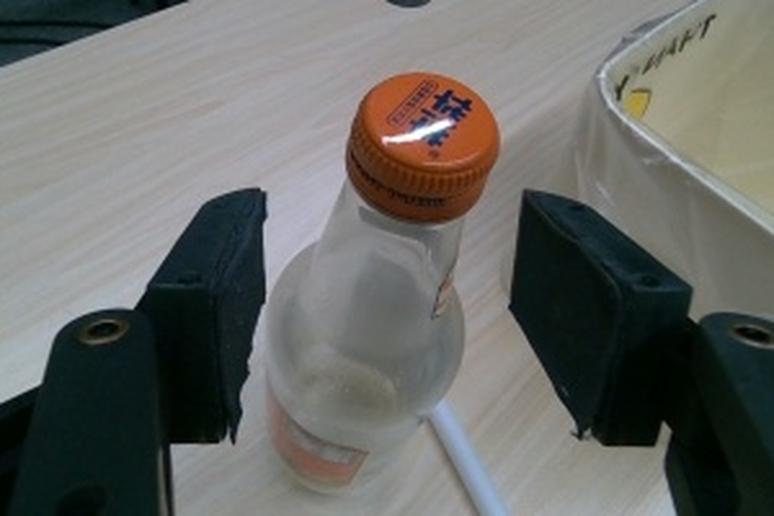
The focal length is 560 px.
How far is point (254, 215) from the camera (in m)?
0.10
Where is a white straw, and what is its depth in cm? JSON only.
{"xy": [470, 468], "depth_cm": 26.2}
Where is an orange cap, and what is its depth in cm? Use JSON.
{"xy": [424, 130], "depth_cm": 10.1}
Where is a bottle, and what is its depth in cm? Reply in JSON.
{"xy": [365, 303], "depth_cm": 13.6}
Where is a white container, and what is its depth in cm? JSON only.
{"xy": [731, 145], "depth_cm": 32.3}
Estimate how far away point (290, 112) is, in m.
0.39
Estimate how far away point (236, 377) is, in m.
0.08
